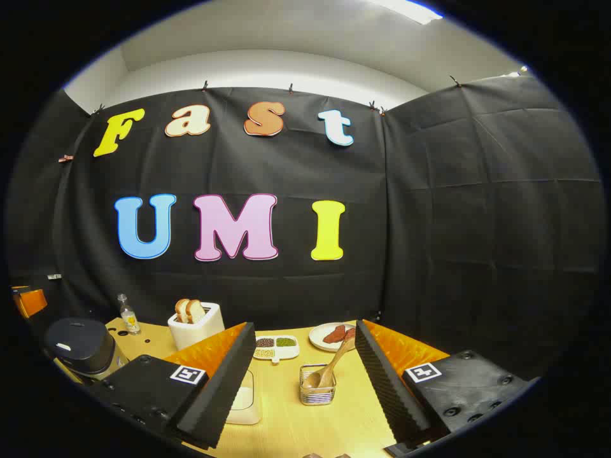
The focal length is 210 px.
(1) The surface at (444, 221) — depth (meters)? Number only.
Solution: 0.790
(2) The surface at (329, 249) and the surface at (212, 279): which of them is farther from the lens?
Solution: surface at (329, 249)
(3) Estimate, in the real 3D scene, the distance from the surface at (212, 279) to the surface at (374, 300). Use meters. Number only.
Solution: 0.840
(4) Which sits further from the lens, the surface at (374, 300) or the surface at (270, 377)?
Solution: surface at (374, 300)
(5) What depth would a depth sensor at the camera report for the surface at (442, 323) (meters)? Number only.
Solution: 0.677
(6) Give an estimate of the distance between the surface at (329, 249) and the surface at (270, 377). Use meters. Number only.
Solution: 0.676
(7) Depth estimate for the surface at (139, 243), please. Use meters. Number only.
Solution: 0.664
